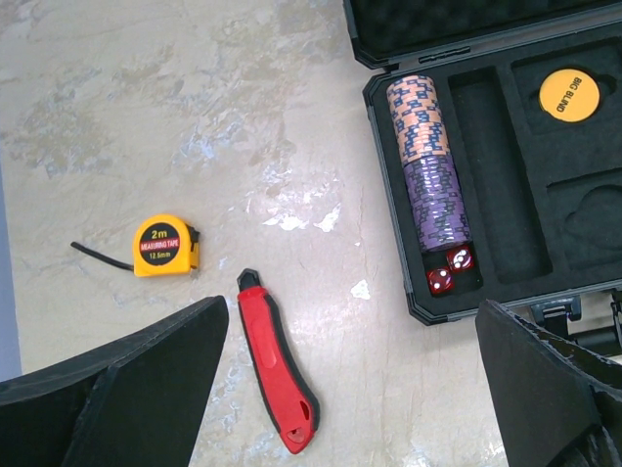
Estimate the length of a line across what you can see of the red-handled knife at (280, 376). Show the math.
Real size ≈ 15.4 cm
Edge pixels: (238, 277), (308, 443)
Apparent size = √((308 - 238)² + (443 - 277)²) = 180 px
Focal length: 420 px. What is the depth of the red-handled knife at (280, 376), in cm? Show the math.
Distance from the camera = focal length × real size / apparent size = 420 × 15.4 / 180 = 35.9 cm
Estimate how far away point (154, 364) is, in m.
0.097
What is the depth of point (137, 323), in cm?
39.5
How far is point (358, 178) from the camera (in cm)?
39.2
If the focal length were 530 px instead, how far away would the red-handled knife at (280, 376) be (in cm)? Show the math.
Distance from the camera = focal length × real size / apparent size = 530 × 15.4 / 180 = 45.3 cm
